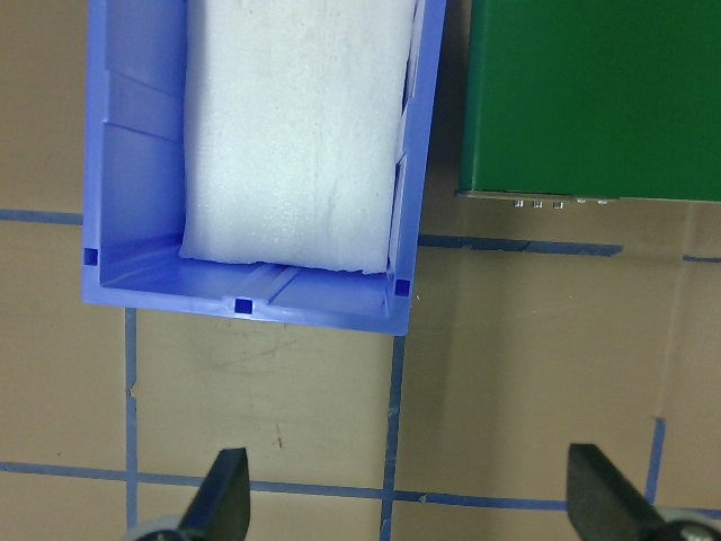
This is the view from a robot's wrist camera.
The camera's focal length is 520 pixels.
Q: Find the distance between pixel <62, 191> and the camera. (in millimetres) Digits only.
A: 448
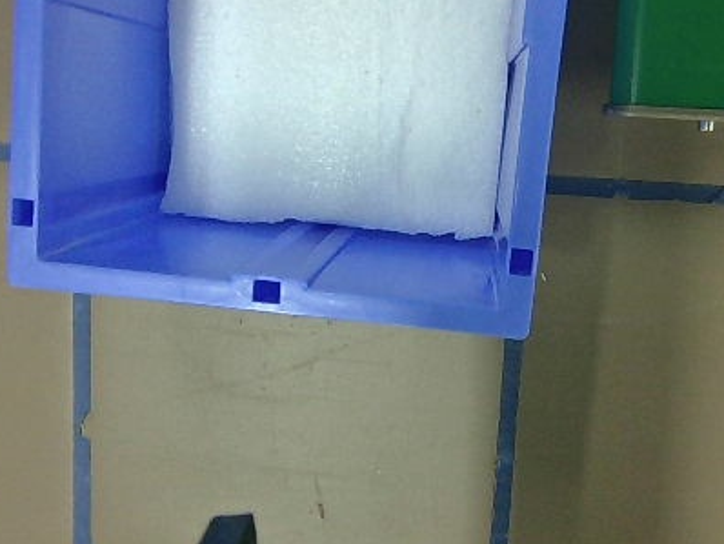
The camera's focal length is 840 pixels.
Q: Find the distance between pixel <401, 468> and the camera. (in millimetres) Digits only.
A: 481
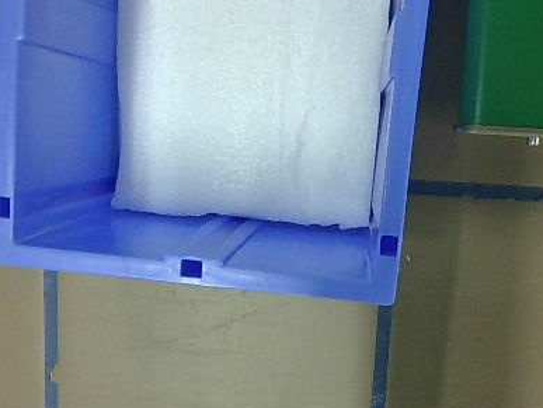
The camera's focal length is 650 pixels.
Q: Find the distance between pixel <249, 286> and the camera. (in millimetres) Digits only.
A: 319
